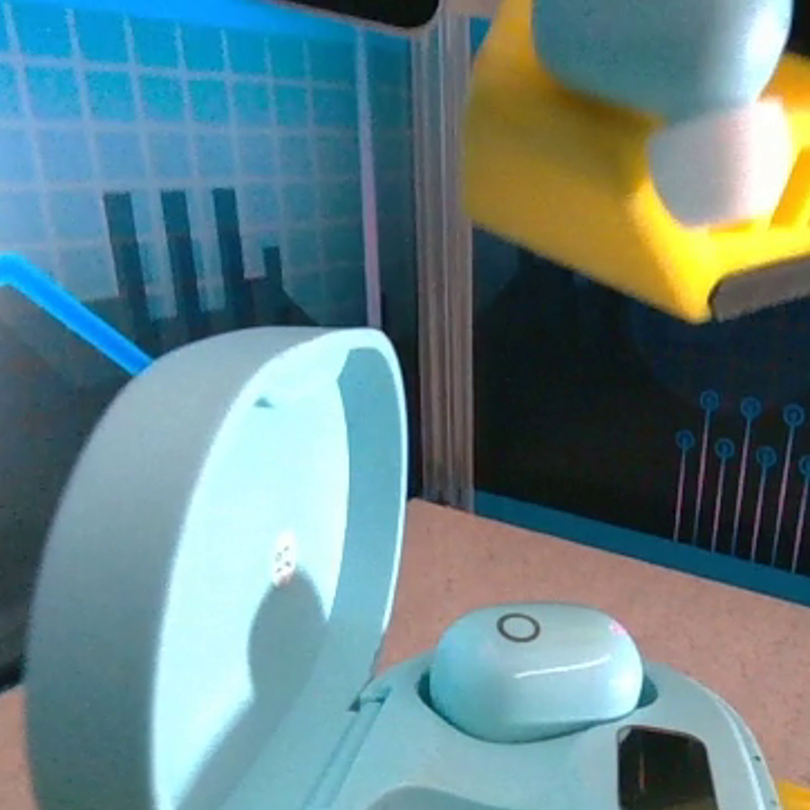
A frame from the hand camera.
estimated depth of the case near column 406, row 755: 7 cm
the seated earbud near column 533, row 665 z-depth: 8 cm
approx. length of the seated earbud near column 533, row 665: 2 cm
